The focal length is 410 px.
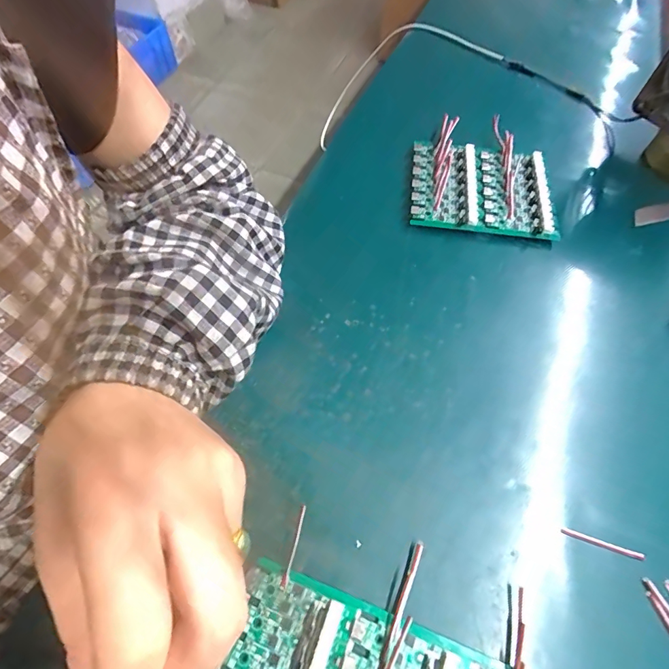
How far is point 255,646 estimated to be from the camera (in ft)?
0.704

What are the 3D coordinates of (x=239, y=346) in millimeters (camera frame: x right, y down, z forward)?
(-51, 6, 221)

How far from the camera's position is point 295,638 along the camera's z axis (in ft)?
0.709

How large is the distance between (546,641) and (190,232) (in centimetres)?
31.3

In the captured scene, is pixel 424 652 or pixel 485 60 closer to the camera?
pixel 424 652

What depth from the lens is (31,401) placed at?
0.193m

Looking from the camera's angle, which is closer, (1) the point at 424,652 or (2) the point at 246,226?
(1) the point at 424,652

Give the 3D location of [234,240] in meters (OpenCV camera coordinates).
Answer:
(-0.066, -0.062, 0.271)

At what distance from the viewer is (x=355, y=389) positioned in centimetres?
28.7

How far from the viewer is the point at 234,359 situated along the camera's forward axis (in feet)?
0.730

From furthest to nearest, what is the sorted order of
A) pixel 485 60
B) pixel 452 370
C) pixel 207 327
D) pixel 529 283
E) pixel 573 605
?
pixel 485 60 > pixel 529 283 > pixel 452 370 > pixel 573 605 > pixel 207 327

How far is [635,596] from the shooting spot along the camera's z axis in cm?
22.9

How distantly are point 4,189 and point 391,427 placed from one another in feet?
0.773

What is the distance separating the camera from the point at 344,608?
221mm

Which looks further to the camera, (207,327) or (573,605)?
(573,605)

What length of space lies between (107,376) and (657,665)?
311mm

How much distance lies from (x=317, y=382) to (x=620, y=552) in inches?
8.15

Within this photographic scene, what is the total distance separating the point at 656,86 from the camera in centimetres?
34.0

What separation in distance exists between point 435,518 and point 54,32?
0.340m

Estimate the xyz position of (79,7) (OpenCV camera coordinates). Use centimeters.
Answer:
(-13.0, -16.7, 20.9)

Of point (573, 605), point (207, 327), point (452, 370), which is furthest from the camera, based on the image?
point (452, 370)

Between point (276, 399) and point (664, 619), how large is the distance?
0.824 ft

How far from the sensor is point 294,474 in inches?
10.18
